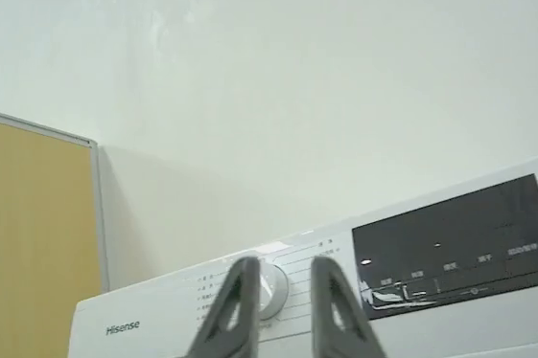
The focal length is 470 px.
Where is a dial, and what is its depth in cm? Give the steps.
Position in the image: (273, 290)
Opposite edges: (273, 264), (273, 315)
Apparent size = 315 - 264 = 51 px
True size ~ 4.9 cm
Distance from the camera = focal length * true size / apparent size = 470 * 4.9 / 51 = 45.2 cm
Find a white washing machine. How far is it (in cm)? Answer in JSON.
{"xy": [499, 269], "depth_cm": 35.3}
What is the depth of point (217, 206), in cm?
111.6
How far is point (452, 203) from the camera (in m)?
0.388
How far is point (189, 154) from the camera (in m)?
1.171
